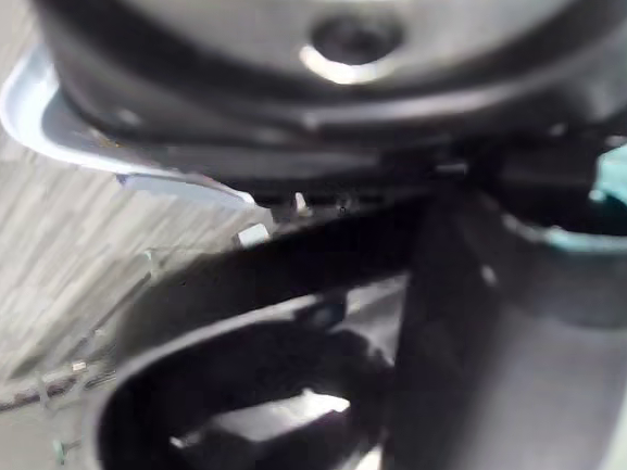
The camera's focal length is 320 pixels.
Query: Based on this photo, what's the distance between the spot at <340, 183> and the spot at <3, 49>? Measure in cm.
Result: 105.6 centimeters
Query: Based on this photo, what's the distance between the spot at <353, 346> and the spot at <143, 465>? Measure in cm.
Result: 5.7 centimeters
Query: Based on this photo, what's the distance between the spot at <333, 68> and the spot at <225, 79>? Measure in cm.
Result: 1.7 centimeters
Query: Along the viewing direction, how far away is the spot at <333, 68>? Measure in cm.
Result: 5.1 centimeters
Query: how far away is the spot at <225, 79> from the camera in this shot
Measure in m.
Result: 0.054 meters
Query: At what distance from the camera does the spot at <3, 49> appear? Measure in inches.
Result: 30.2 inches
